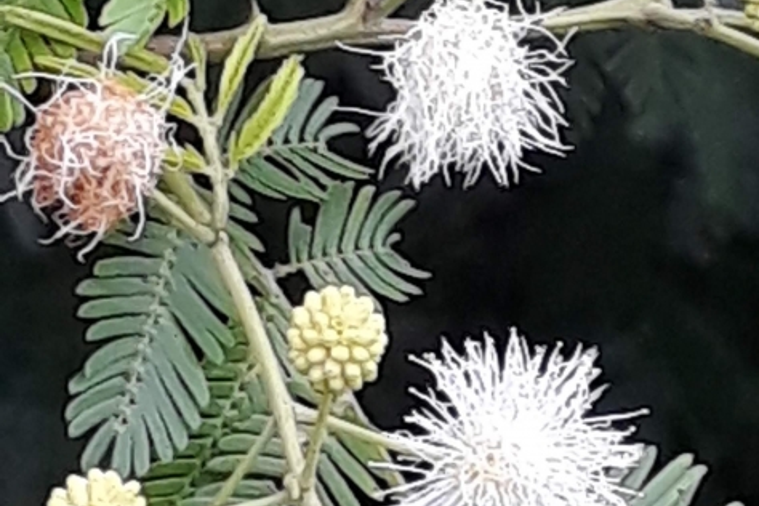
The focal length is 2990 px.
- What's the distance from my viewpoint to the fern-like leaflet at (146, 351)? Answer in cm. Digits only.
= 23.0
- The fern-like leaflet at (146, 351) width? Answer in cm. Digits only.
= 1.0
